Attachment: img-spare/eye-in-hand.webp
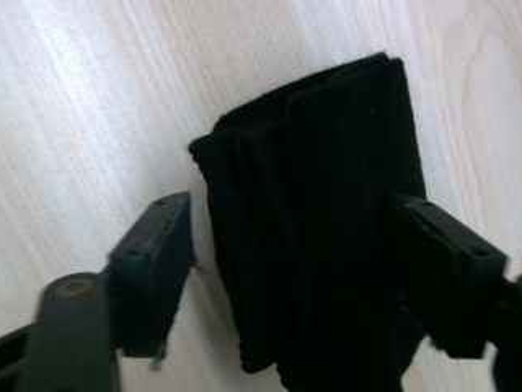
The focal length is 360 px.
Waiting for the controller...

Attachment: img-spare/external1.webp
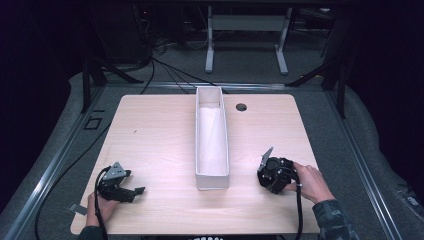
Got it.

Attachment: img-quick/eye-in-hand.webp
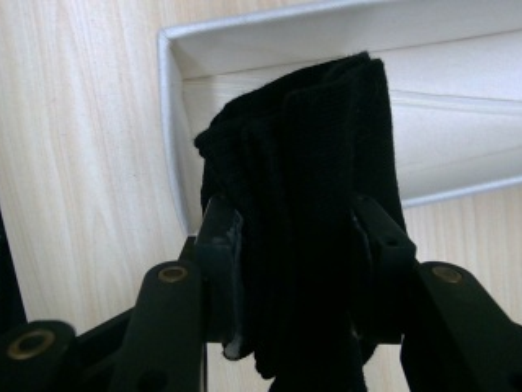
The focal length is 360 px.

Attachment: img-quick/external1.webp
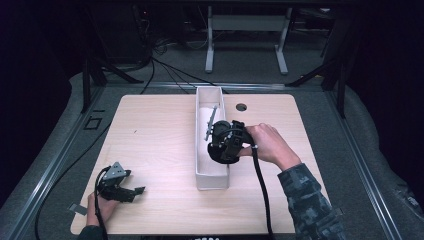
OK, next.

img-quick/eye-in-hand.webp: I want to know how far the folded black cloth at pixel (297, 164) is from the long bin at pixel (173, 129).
9.8 cm
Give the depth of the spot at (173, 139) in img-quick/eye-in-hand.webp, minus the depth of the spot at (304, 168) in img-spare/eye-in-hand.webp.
7.9 cm
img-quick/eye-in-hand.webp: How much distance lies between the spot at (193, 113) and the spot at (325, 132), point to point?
19.1 cm
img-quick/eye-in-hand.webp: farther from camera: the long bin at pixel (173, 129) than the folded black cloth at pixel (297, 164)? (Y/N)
Y
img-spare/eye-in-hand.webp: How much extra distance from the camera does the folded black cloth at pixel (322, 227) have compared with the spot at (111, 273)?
2.0 cm
